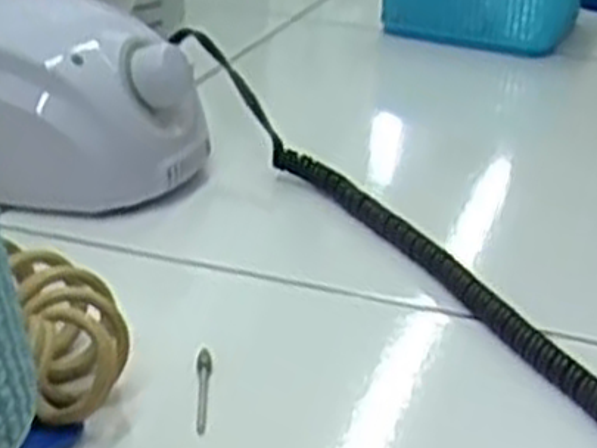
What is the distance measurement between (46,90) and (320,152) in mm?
647

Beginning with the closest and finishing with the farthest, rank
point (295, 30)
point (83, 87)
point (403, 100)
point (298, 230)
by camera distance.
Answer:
point (83, 87) → point (298, 230) → point (403, 100) → point (295, 30)

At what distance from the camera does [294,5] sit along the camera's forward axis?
1.068 metres

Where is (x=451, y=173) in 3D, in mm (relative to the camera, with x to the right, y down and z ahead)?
(140, -47, 988)

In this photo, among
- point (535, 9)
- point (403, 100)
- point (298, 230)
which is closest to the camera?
point (298, 230)

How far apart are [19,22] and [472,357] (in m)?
0.260

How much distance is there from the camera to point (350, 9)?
1.222m

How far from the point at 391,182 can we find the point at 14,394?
31.70 inches

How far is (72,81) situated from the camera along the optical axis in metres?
0.472

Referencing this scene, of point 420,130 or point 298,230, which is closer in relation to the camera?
point 298,230

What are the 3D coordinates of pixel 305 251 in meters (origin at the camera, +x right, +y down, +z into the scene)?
(0.004, 0.013, 0.526)

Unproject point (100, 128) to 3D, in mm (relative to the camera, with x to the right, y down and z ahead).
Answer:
(-84, -41, 475)

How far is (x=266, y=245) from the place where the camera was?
0.558 metres

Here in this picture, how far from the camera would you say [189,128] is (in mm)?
514

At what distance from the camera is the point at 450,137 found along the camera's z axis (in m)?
0.924

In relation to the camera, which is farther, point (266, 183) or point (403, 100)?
point (403, 100)

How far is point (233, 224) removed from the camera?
0.588m

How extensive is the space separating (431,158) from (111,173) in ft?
1.734

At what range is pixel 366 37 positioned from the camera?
0.942 meters

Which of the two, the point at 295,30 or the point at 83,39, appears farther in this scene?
the point at 295,30

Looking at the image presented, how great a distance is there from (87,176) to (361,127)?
1.964 feet

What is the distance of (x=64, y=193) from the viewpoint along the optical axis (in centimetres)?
48.4

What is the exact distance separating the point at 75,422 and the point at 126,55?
0.648ft
